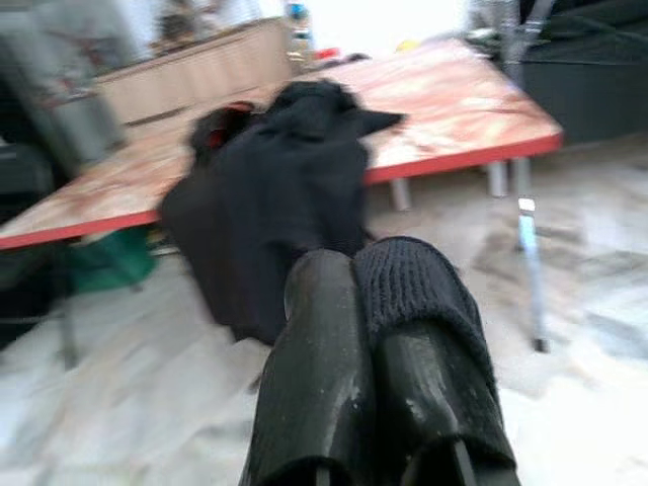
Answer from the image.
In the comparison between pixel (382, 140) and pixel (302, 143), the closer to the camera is pixel (302, 143).
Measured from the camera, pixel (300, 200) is 466 mm away.
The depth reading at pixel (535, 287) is 1035 mm.
